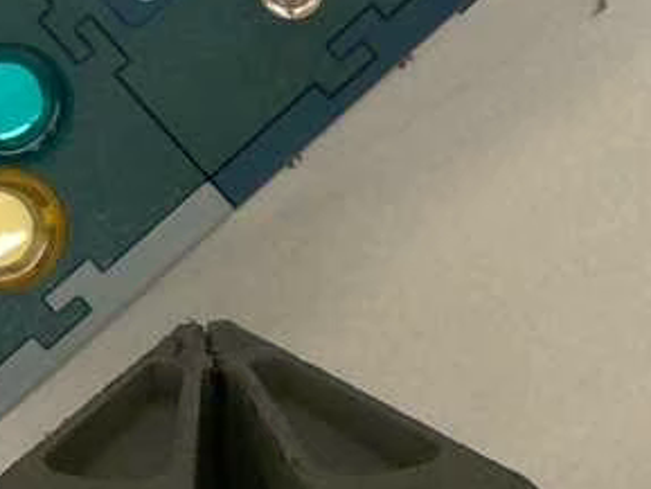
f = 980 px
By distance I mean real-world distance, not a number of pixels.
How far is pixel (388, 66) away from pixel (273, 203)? approximately 0.104 m
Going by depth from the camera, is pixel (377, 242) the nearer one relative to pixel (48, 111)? no
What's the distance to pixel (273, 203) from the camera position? approximately 0.342 m
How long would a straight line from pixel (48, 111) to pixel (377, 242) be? approximately 0.147 m
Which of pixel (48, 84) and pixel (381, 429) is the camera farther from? pixel (48, 84)
